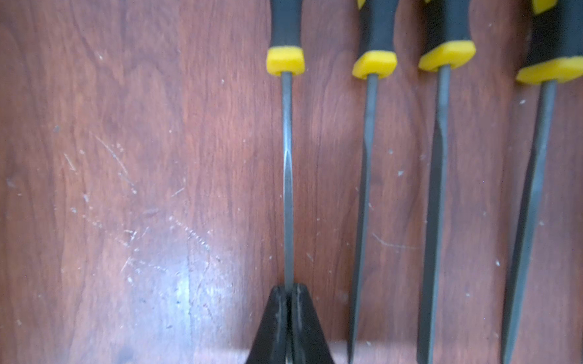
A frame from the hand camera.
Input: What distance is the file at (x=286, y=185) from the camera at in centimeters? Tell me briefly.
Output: Maybe 8.4 centimeters.
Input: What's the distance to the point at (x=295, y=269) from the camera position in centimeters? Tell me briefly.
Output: 9.7 centimeters from the camera.
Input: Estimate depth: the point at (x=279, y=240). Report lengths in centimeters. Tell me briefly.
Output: It's 9.6 centimeters away.
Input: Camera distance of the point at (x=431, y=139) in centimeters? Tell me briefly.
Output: Estimated at 9.1 centimeters.
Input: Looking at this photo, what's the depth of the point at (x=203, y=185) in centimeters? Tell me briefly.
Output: Roughly 9.4 centimeters from the viewpoint.
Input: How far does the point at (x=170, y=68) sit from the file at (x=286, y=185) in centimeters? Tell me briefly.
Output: Just about 6.6 centimeters.
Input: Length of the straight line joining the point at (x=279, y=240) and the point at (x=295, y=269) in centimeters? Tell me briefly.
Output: I'd say 1.4 centimeters.
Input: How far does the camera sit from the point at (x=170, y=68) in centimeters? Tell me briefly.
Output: Approximately 8.9 centimeters.
